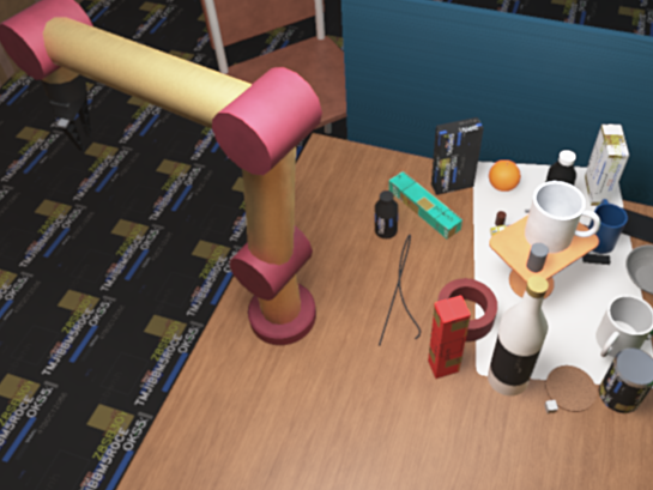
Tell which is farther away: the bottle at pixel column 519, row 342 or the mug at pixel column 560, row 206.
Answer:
The mug.
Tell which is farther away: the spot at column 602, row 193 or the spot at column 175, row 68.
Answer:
The spot at column 602, row 193.
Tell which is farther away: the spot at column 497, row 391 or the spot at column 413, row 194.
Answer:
The spot at column 413, row 194.
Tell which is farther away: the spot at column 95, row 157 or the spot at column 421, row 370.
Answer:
The spot at column 95, row 157.
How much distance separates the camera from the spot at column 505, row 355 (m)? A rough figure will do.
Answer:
Approximately 1.1 m.
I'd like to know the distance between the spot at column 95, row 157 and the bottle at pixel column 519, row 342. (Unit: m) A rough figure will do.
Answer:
Approximately 2.2 m.
